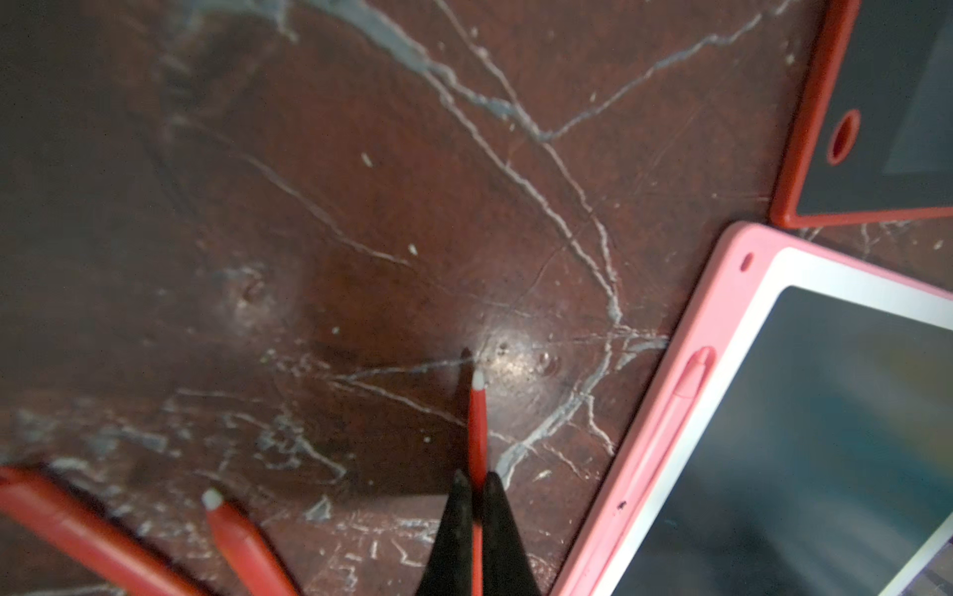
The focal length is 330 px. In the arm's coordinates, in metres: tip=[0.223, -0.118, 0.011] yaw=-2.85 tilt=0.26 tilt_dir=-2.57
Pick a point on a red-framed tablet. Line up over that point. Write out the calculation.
Red-framed tablet: at (868, 156)
Where the gripper would land: (474, 477)
Offset right in the picture ≈ 0.104 m
Offset up in the picture ≈ 0.082 m
Picture right, in the arm's axes = (cos(yaw), sin(yaw)) = (cos(-2.85), sin(-2.85)) = (-0.958, -0.287)
Picture up, in the arm's axes = (-sin(yaw), cos(yaw)) = (0.287, -0.958)
Move = offset right × picture right + offset up × picture up = 0.104 × (-0.958, -0.287) + 0.082 × (0.287, -0.958) = (-0.076, -0.108) m
Goal = tip + move = (0.223, -0.118) + (-0.076, -0.108) = (0.147, -0.226) m
Distance to move = √((-0.076)² + (-0.108)²) = 0.132 m
Lined up already (within 0.02 m)? 0.132 ≥ 0.02, so no
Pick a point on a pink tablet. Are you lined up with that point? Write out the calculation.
Pink tablet: at (779, 483)
Where the gripper would land: (474, 477)
Offset right in the picture ≈ 0.125 m
Offset up in the picture ≈ -0.032 m
Picture right, in the arm's axes = (cos(yaw), sin(yaw)) = (cos(-2.85), sin(-2.85)) = (-0.958, -0.287)
Picture up, in the arm's axes = (-sin(yaw), cos(yaw)) = (0.287, -0.958)
Move = offset right × picture right + offset up × picture up = 0.125 × (-0.958, -0.287) + (-0.032) × (0.287, -0.958) = (-0.129, -0.005) m
Goal = tip + move = (0.223, -0.118) + (-0.129, -0.005) = (0.094, -0.123) m
Distance to move = √((-0.129)² + (-0.005)²) = 0.129 m
Lined up (within 0.02 m)? 0.129 ≥ 0.02, so no
